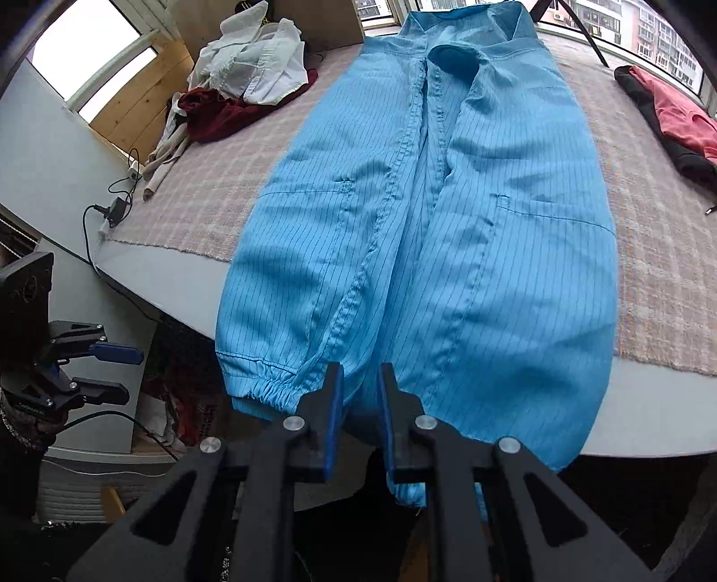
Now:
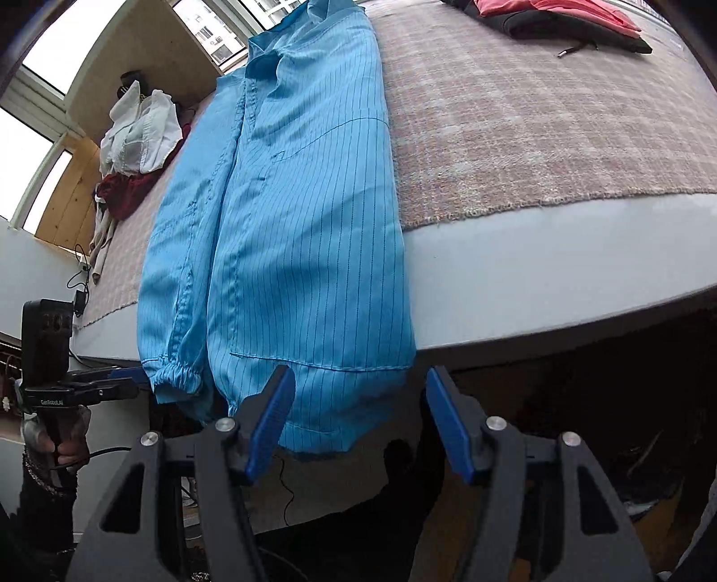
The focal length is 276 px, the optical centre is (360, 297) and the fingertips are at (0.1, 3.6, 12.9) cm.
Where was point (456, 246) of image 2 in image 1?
[624, 382]
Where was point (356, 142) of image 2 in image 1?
[607, 260]
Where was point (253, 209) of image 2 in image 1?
[483, 261]
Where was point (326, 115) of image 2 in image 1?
[564, 189]
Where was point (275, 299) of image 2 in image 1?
[503, 387]
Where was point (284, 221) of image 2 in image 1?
[537, 312]
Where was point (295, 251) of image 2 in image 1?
[548, 357]
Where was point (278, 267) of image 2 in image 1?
[522, 363]
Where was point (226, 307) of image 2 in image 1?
[430, 368]
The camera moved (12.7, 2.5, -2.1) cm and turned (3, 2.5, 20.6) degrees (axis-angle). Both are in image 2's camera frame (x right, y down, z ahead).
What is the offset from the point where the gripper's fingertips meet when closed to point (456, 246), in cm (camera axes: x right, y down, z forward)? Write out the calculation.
Same point in image 1: (624, 382)
Lens distortion: too large to triangulate
Depth ≈ 13.9 cm
Right of the camera ≈ 5.1 cm
Down from the camera ≈ -2.7 cm
From the fingertips = (right, down, depth) - fingertips = (5.1, -2.7, 13.9) - (0.1, 3.6, 12.9) = (5.0, -6.3, 1.0) cm
Between the fingers? no
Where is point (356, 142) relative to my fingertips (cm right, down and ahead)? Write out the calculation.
Same point in image 1: (607, 260)
Lens distortion: too large to triangulate
Depth ≈ 14.0 cm
Right of the camera ≈ -0.2 cm
Down from the camera ≈ -8.9 cm
From the fingertips = (right, down, depth) - fingertips = (-0.2, -8.9, 14.0) - (0.1, 3.6, 12.9) = (-0.3, -12.5, 1.1) cm
Between the fingers? no
